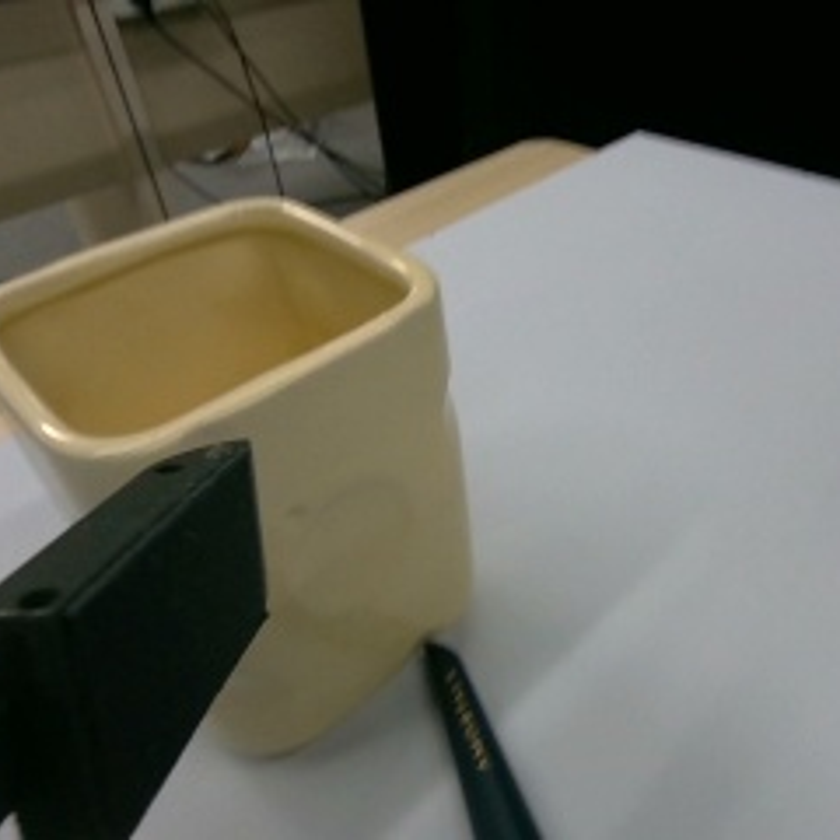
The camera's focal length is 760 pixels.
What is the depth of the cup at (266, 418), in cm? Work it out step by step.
Real size ≈ 12.3 cm
Opposite edges: (139, 236), (419, 639)
Size in the image = √((419 − 139)² + (639 − 236)²) = 491 px
Depth = focal length × real size / size in the image = 760 × 12.3 / 491 = 19.0 cm
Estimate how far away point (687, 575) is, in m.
0.237
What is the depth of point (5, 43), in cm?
119.4
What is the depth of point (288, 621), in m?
0.161
